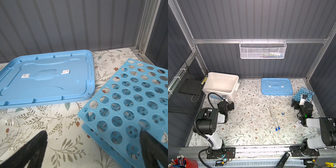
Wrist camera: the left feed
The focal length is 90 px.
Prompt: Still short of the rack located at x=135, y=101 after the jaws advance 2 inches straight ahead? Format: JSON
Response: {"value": true}

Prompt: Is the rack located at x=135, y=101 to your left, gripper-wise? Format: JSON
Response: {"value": false}

